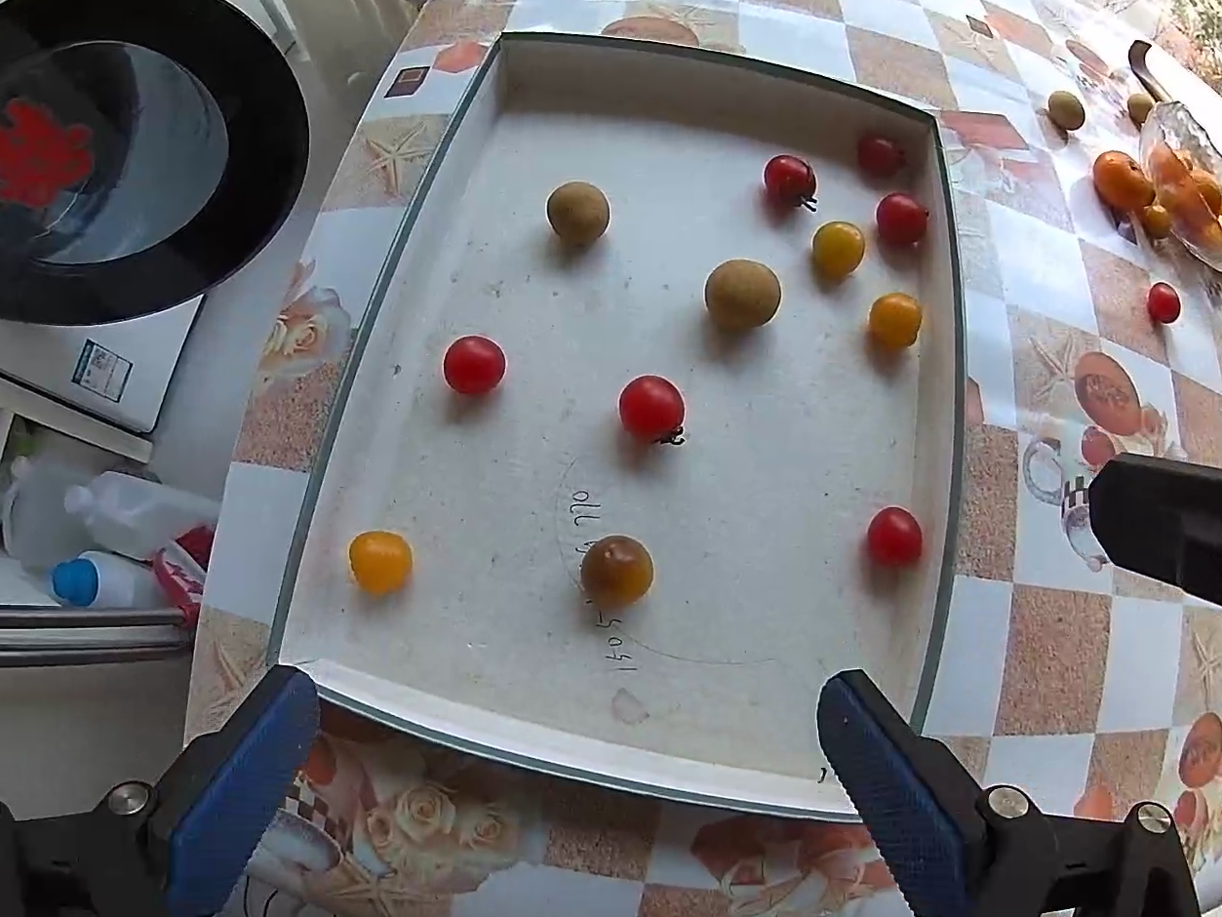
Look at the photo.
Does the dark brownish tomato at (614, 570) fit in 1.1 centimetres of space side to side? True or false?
False.
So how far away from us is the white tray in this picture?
21.5 centimetres from the camera.
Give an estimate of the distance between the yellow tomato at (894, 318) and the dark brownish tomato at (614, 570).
roughly 14.1 centimetres
